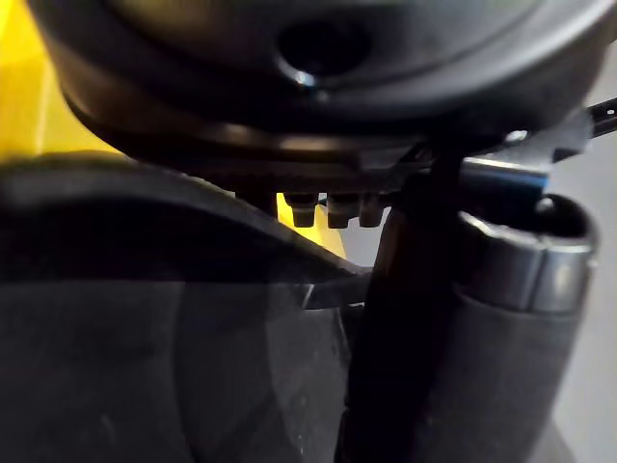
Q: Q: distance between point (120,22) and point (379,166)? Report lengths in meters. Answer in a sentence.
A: In the real scene, point (120,22) and point (379,166) are separated by 0.048 m, point to point.
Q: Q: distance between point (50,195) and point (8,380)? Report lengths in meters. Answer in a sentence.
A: In the real scene, point (50,195) and point (8,380) are separated by 0.054 m, point to point.
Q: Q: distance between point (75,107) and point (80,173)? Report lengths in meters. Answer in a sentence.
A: In the real scene, point (75,107) and point (80,173) are separated by 0.014 m, point to point.
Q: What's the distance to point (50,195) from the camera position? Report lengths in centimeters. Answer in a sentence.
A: From where the picture was taken, point (50,195) is about 6.3 cm away.
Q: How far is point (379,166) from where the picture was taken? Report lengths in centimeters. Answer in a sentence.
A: The camera is separated from point (379,166) by 6.2 cm.
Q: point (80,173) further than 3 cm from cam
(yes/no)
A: Yes.
